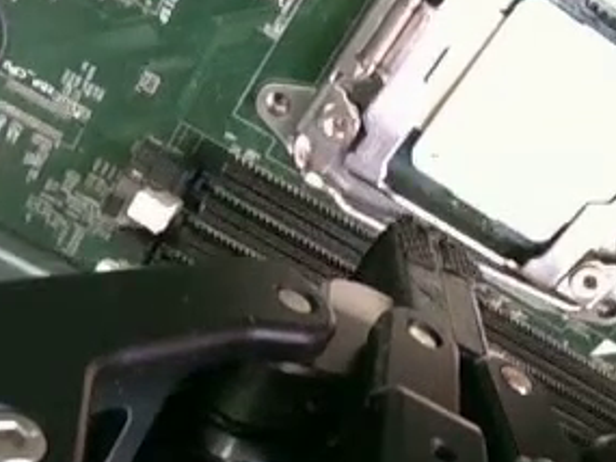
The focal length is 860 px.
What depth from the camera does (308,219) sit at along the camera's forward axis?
0.654ft

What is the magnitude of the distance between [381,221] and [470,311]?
2.57 inches

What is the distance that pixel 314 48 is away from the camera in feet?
0.600

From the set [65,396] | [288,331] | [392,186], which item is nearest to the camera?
[65,396]

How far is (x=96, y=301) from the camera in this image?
0.092m

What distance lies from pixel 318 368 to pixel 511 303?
0.366ft

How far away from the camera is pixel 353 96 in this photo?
18.1cm

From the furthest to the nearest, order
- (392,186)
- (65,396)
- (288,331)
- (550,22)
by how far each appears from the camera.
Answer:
1. (392,186)
2. (550,22)
3. (288,331)
4. (65,396)

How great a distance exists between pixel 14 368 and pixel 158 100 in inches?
4.77

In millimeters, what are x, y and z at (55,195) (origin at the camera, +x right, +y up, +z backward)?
(-58, 8, -205)

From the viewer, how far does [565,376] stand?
21.5 centimetres

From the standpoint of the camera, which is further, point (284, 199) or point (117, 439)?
point (284, 199)

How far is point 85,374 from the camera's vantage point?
0.081m

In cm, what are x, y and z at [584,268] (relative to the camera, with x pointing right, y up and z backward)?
(6.4, -0.9, -19.5)

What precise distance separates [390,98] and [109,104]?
0.202 ft

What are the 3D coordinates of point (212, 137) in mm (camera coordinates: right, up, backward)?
(-21, 20, -194)

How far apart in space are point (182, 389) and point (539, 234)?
0.361ft

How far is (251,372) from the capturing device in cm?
10.4

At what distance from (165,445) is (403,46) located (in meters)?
0.102

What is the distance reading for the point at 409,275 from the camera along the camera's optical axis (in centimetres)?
13.7

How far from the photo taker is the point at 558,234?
19.1cm

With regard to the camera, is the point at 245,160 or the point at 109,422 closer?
the point at 109,422
